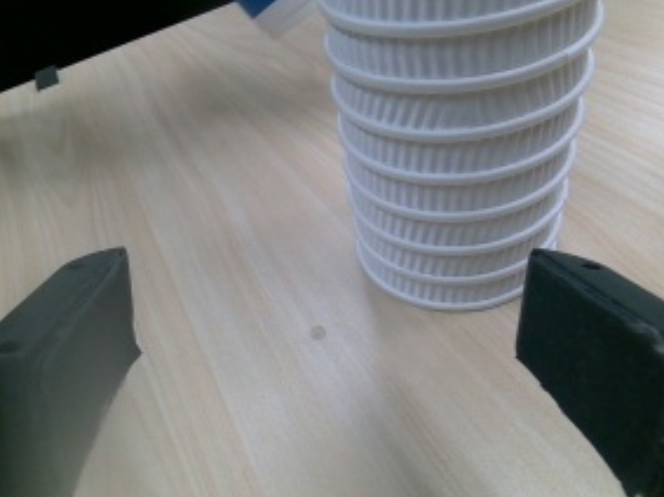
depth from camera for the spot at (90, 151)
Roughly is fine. 0.33 meters
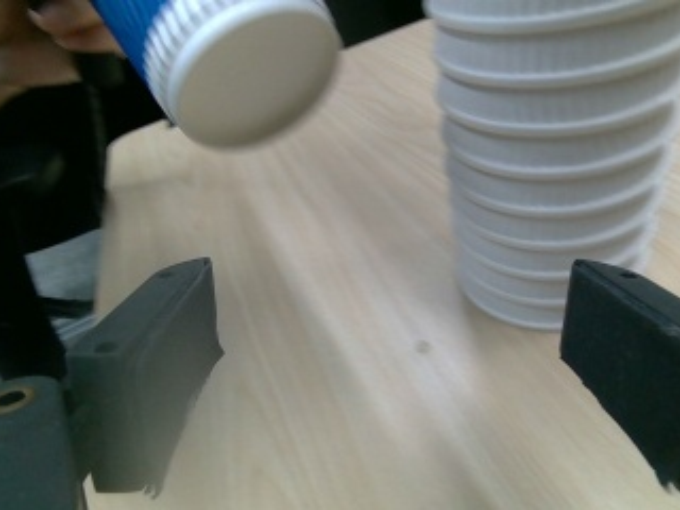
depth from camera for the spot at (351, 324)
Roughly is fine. 0.22 meters
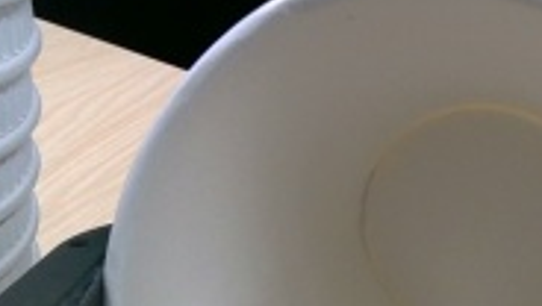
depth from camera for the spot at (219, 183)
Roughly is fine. 0.08 meters
